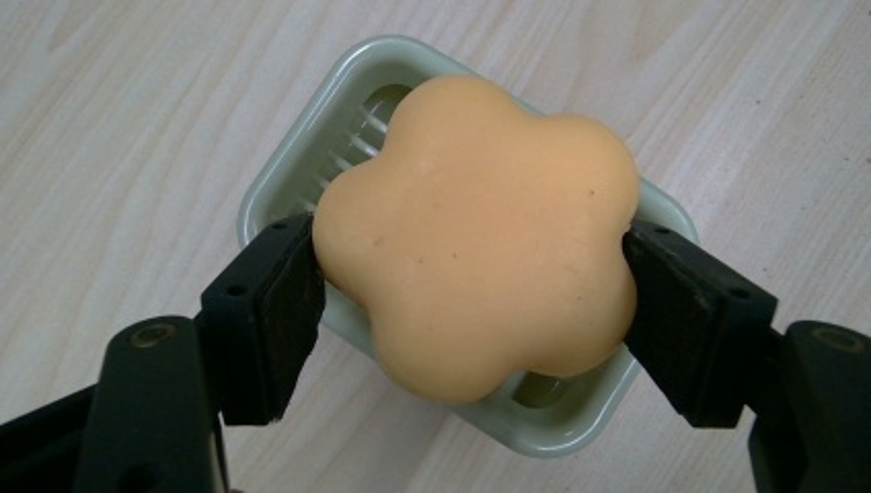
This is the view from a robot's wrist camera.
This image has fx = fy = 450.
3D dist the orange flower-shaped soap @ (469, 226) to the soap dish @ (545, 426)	74 millimetres
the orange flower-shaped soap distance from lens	81 millimetres
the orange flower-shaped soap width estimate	57 millimetres
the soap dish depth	125 millimetres
